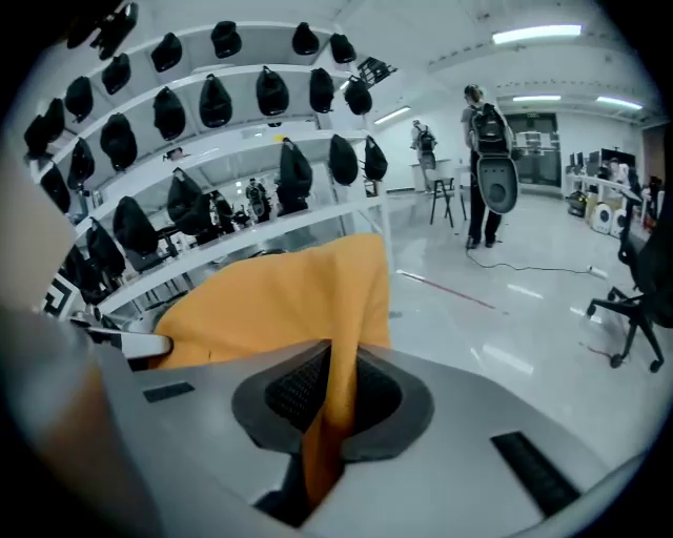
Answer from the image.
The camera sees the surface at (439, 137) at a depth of 2.85 m.
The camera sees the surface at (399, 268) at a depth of 1.30 m.
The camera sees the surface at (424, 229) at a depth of 1.98 m.
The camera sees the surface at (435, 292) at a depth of 0.93 m.
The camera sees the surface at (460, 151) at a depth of 2.64 m.
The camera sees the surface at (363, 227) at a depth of 1.55 m.
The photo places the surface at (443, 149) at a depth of 2.92 m.
